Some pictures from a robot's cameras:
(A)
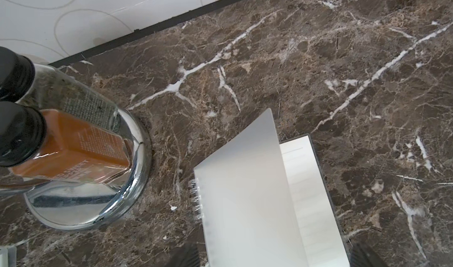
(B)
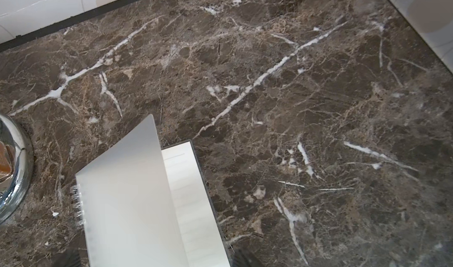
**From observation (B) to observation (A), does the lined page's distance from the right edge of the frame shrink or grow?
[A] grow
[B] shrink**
[B]

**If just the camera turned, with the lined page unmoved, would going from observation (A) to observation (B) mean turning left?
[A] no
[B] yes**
[A]

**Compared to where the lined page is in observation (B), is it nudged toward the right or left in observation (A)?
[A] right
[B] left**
[A]

